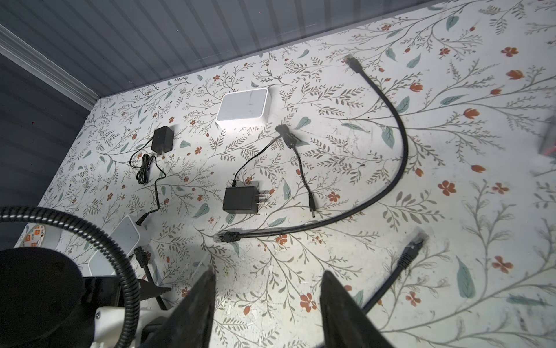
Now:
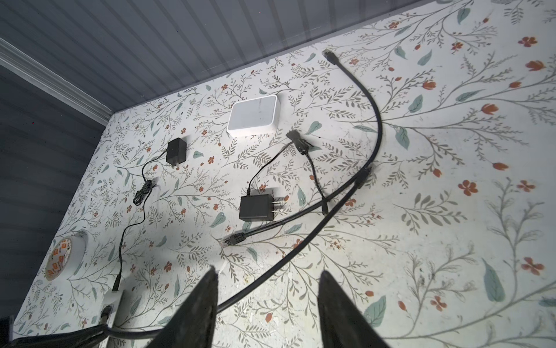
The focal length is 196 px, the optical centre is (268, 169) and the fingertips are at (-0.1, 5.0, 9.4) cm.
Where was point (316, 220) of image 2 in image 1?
[299, 214]
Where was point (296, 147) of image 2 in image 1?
[284, 141]
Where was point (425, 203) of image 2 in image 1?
[406, 201]
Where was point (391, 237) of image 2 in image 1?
[371, 233]
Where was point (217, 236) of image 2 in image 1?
[199, 227]
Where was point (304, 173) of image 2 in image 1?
[290, 167]
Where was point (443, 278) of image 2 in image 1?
[419, 275]
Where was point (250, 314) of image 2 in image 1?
[228, 307]
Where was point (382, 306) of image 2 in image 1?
[359, 301]
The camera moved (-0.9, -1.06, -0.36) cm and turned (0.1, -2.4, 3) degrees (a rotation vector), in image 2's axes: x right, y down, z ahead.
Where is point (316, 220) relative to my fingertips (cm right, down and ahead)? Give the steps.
In image 1: (299, 214)
Lens distortion: small
Without the rotation = (299, 214) rotated by (-0.1, 2.4, -3) degrees = (310, 213)
Parallax in y = 213 - 220 = -7 px, too small to triangulate
Estimated depth ≈ 27.9 cm
Right of the camera ≈ 6.9 cm
Down from the camera ≈ 6.8 cm
Offset = (right, down, depth) - fingertips = (6.9, 6.8, 27.9) - (-0.1, 5.0, 9.4) = (7.0, 1.8, 18.5) cm
Between the fingers? no
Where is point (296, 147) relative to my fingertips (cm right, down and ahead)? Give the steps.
In image 1: (284, 141)
Lens distortion: small
Without the rotation = (284, 141) rotated by (-0.1, 2.4, -3) degrees = (291, 140)
Parallax in y = 140 - 147 = -7 px, too small to triangulate
Estimated depth ≈ 32.7 cm
Right of the camera ≈ 4.8 cm
Down from the camera ≈ -3.5 cm
Offset = (right, down, depth) - fingertips = (4.8, -3.5, 32.7) - (-0.1, 5.0, 9.4) = (4.9, -8.5, 23.3) cm
Between the fingers? no
